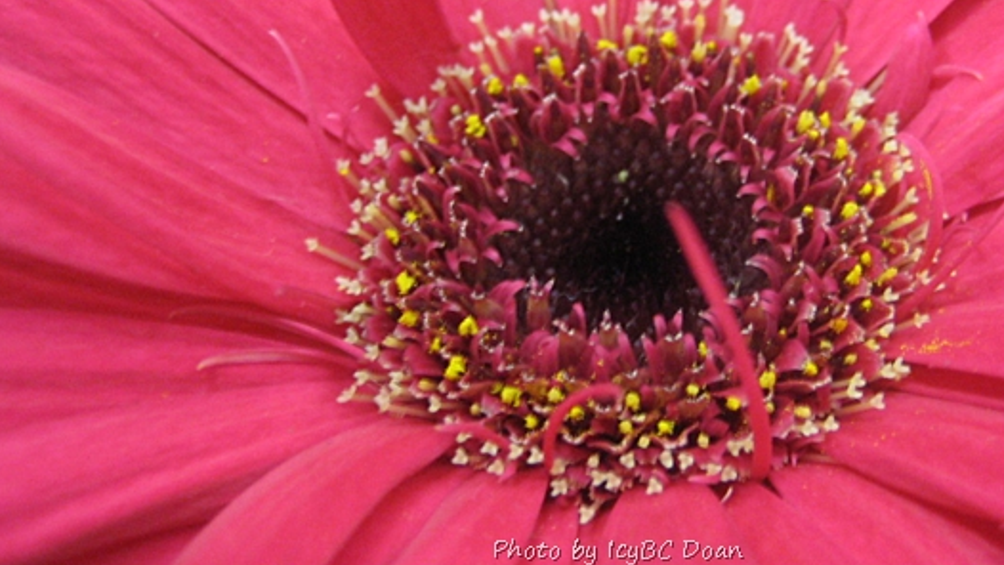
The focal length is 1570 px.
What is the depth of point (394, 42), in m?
0.077
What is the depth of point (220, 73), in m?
0.073
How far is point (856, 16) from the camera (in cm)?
8.0
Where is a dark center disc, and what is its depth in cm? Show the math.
Pixel: (623, 226)
Endpoints: (495, 241), (753, 224)
Size in the image = sqrt((753 - 495)^2 + (241 - 224)^2) = 259 px
Real size ≈ 1.3 cm
Depth = focal length * real size / size in the image = 1570 * 1.3 / 259 = 7.9 cm
